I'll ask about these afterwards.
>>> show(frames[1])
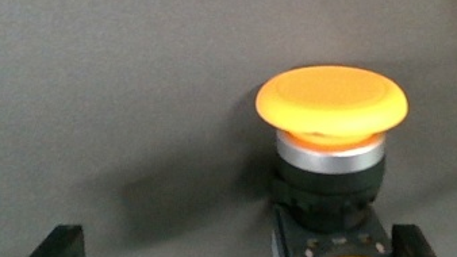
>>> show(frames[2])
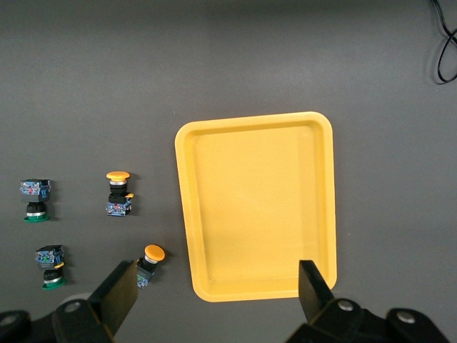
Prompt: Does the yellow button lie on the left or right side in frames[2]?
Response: Left.

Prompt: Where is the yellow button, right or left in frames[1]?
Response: Right.

